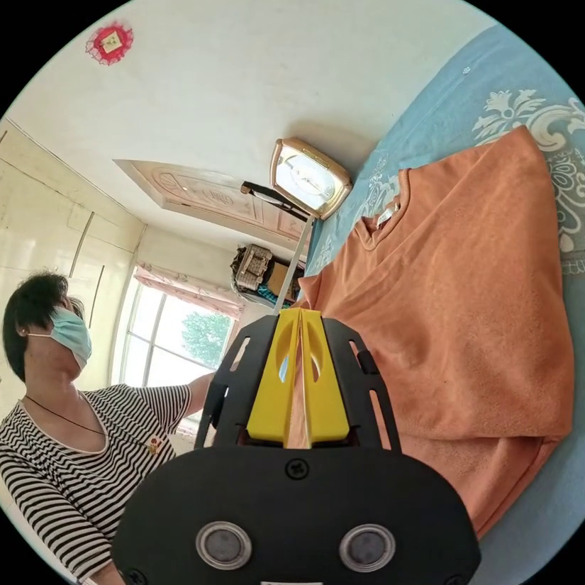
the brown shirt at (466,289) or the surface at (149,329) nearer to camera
the brown shirt at (466,289)
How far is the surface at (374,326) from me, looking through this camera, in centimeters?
26.6 centimeters
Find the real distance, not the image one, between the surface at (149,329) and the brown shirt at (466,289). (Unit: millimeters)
4215 millimeters
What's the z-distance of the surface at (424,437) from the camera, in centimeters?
11.6 centimeters
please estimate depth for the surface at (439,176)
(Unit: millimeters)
199 millimeters
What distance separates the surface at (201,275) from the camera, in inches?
122.2 inches
